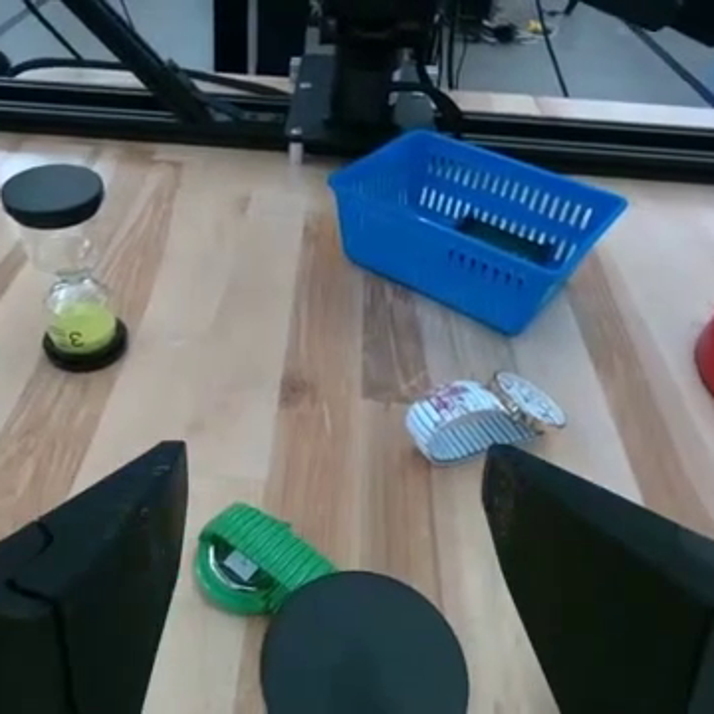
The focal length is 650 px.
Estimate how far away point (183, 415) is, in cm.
32.9
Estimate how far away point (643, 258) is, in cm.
45.1
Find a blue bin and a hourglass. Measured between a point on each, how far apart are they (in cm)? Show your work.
Blue bin: at (427, 185), depth ≈ 46.5 cm
Hourglass: at (52, 195), depth ≈ 29.5 cm
Difference in the image plane ≈ 21.7 cm
Depth difference = 46.5 − 29.5 = 17.0 cm
Total distance = √(difference in the image plane² + depth difference²) = √(21.7² + 17.0²) = 27.6 cm
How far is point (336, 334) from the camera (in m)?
0.380
